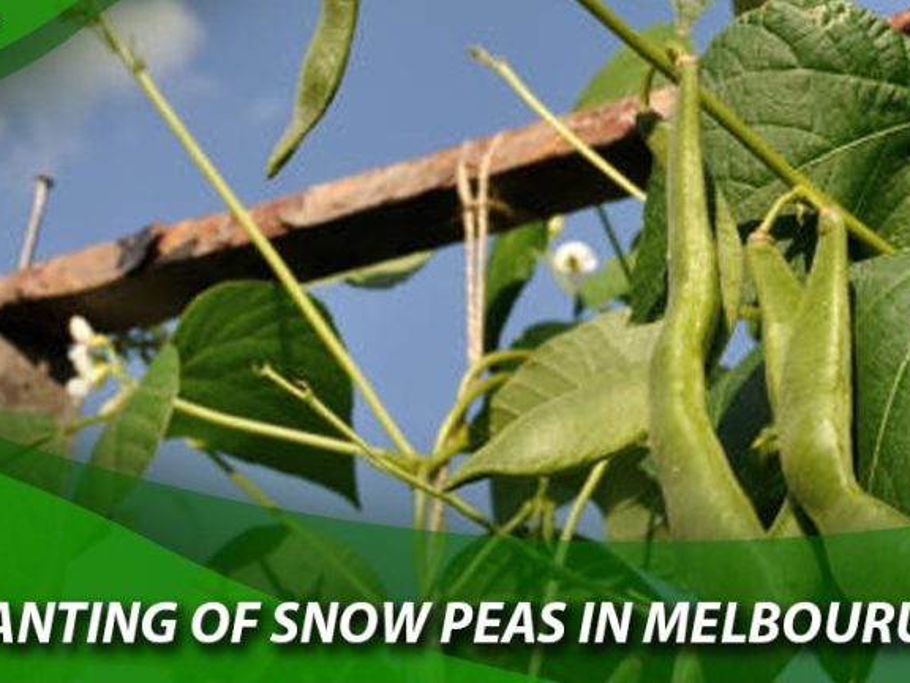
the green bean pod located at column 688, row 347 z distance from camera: 661 mm
